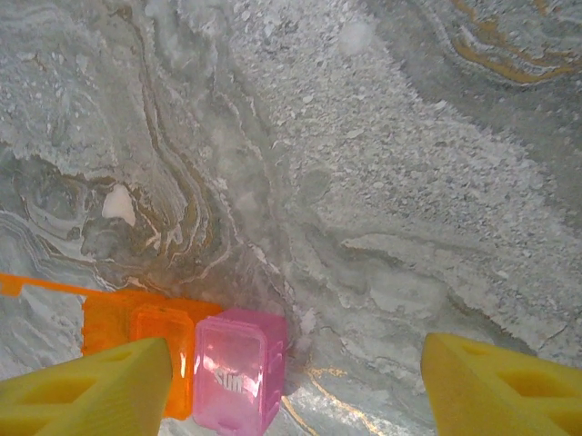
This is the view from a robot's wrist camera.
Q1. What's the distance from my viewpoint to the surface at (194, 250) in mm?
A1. Its depth is about 153 millimetres.

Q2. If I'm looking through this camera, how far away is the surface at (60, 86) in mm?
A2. Maybe 183 millimetres.

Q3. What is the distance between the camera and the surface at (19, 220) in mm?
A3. 195 millimetres from the camera.

